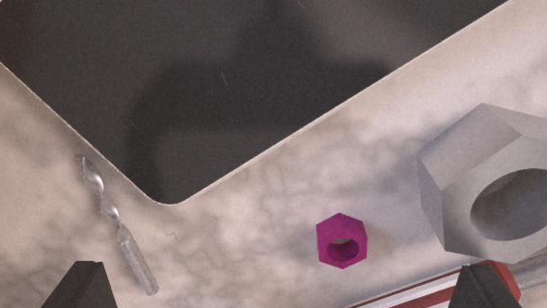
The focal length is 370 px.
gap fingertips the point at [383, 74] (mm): 69
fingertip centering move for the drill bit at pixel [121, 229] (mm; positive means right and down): -54, -9
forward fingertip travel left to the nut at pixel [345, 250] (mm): 17
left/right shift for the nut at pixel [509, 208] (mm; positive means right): 70
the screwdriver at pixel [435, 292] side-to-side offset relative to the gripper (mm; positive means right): 54
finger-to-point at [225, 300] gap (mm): 44
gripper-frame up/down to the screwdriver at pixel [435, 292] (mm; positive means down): 14
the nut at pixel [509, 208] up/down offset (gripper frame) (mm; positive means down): -22
